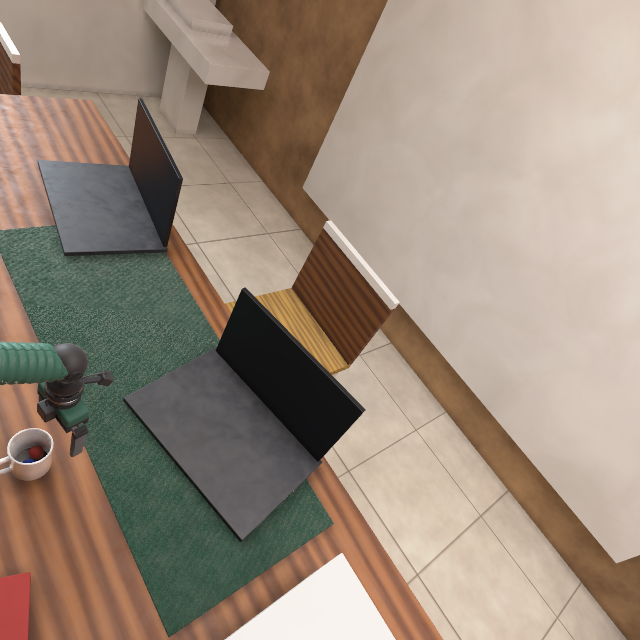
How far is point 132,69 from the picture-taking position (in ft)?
11.965

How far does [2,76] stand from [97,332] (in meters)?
1.545

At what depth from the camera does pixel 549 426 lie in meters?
2.406

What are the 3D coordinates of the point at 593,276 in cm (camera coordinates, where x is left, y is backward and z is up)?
(-119.2, -210.1, 19.0)

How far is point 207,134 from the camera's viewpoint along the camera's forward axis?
12.727 ft

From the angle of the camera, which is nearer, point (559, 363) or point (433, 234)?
point (559, 363)

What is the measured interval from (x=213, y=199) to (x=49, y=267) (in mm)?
1961

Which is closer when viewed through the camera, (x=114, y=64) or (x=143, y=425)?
(x=143, y=425)

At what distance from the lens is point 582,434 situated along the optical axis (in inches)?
90.27

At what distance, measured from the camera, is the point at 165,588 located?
1.098 metres

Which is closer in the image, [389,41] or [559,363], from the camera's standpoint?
[559,363]

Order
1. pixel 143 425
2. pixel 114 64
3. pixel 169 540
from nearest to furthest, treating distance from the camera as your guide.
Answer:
pixel 169 540 → pixel 143 425 → pixel 114 64

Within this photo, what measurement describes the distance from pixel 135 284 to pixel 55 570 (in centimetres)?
88.1

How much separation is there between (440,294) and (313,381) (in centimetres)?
158.6

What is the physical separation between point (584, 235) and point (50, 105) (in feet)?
7.766

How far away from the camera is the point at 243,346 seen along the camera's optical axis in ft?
4.770

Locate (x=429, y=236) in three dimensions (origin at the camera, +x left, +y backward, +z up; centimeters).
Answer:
(-60.8, -267.6, 46.4)

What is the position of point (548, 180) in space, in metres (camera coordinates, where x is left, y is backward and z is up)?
(-1.019, -2.150, 0.622)

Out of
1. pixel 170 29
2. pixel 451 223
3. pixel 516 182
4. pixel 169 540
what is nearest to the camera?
pixel 169 540

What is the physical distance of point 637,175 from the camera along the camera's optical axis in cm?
190.1

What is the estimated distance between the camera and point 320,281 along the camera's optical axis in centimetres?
225.2

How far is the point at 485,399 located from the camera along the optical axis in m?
2.646

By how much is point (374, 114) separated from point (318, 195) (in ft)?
2.219
